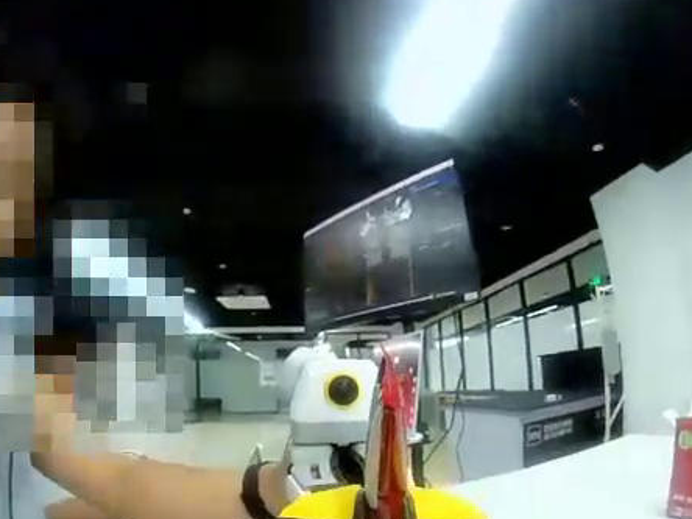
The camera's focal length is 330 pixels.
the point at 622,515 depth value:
25.6 cm.
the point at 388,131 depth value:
224.5 cm.
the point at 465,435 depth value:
240.2 cm.
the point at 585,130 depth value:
184.1 cm.
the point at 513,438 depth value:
180.4 cm.
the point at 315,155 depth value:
249.3 cm.
